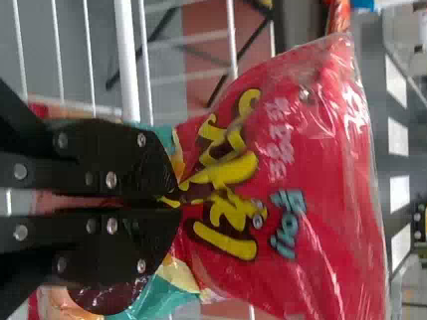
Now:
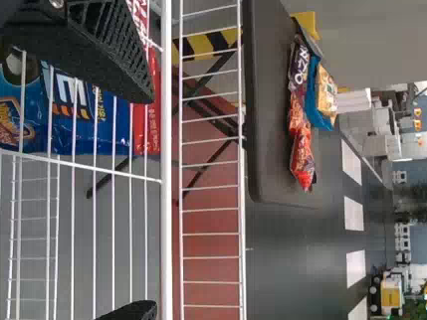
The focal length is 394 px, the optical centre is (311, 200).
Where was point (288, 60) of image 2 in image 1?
out of view
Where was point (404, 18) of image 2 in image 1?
out of view
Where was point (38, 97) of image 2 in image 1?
out of view
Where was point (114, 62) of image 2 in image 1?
moved
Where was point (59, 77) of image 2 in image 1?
out of view
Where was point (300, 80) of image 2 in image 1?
out of view
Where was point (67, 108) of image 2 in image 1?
out of view
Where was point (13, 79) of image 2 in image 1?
out of view
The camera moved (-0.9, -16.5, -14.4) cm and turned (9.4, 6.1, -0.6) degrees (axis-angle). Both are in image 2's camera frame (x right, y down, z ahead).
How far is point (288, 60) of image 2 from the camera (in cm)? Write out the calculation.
In image 1: out of view, so can't triangulate
Estimated depth ≈ 147.7 cm
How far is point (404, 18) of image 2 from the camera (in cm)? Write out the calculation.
In image 1: out of view, so can't triangulate
Estimated depth ≈ 167.1 cm
